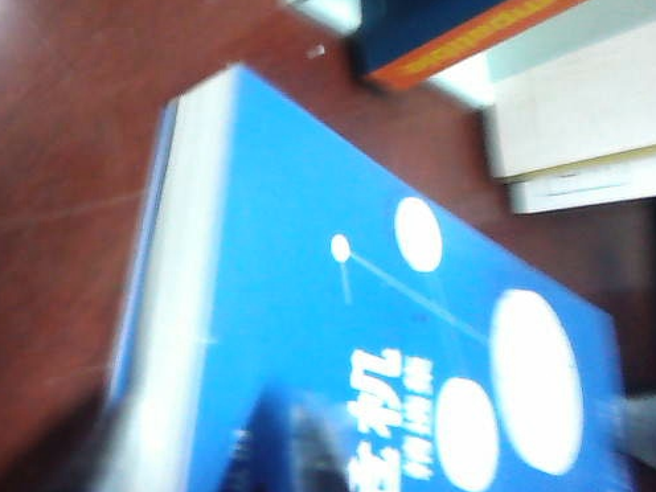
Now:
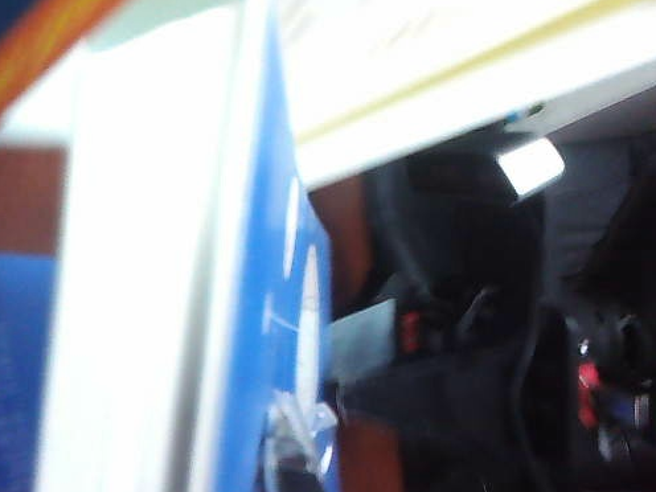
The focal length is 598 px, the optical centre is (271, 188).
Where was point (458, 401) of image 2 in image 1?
out of view
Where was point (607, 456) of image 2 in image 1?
out of view
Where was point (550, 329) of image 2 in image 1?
out of view
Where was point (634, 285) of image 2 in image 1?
out of view
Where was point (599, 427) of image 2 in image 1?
out of view
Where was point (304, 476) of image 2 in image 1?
on the gripper
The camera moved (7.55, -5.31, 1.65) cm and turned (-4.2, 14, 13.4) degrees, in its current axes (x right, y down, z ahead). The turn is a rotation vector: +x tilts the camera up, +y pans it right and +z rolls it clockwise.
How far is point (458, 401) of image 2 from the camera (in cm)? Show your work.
Same point in image 1: out of view, so can't triangulate
Depth ≈ 20.5 cm
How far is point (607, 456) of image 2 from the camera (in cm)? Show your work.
Same point in image 1: out of view, so can't triangulate
Depth ≈ 20.5 cm
